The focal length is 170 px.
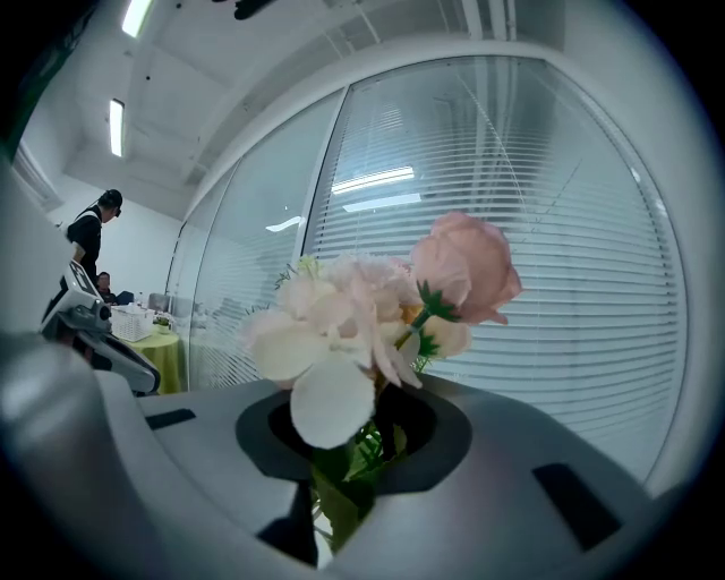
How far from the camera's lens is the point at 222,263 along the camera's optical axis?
75.3 centimetres

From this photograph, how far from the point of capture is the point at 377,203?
1.334 feet

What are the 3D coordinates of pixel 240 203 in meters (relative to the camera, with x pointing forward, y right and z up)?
(0.814, -0.692, 0.471)

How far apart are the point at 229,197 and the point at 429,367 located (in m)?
1.483

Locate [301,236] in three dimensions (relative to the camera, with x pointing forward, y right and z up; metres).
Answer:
(0.468, -0.169, 0.140)

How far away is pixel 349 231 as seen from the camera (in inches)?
16.86

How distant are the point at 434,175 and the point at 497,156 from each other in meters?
0.172

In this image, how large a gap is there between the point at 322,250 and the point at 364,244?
0.412 ft

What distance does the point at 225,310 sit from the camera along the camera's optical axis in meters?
0.643

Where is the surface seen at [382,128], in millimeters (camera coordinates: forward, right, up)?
(459, 74, 533)

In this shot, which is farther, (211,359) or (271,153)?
(271,153)

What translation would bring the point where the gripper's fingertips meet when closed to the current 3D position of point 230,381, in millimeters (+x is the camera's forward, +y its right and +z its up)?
(444, -531, -347)

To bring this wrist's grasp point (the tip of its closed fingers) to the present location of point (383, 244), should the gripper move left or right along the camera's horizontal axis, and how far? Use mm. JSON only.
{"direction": "right", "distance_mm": 59}

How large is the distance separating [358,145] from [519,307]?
64.0 centimetres

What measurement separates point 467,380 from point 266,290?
1.911 ft

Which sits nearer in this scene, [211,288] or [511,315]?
[511,315]

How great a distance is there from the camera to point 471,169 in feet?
1.027

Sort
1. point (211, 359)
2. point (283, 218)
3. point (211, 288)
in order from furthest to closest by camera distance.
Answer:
point (211, 288) → point (211, 359) → point (283, 218)

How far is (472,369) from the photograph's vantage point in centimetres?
25.0

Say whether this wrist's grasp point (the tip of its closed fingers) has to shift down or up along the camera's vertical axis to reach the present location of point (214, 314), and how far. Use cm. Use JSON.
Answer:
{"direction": "down", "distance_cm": 9.7}

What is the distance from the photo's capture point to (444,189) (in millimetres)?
336

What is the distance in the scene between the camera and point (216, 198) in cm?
118.2

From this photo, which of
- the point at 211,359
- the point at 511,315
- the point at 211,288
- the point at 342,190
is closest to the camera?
the point at 511,315

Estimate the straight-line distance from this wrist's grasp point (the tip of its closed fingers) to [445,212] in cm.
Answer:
35.7

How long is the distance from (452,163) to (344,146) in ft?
1.275

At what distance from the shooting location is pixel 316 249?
0.467 meters
